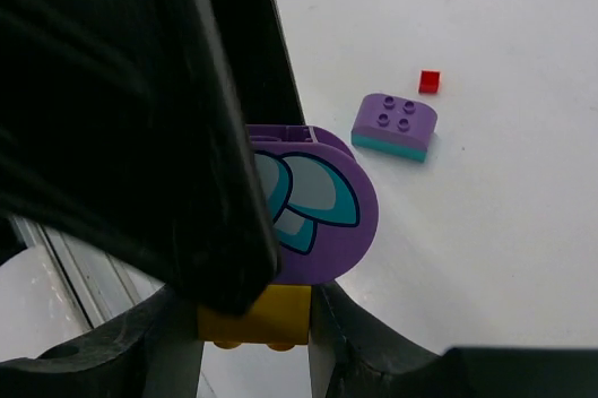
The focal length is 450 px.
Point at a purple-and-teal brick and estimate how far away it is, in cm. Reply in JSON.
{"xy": [396, 129], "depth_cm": 34.3}
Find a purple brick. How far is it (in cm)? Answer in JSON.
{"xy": [326, 219], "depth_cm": 11.3}
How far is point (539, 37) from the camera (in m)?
0.390
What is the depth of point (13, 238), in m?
0.411
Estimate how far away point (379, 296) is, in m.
0.343
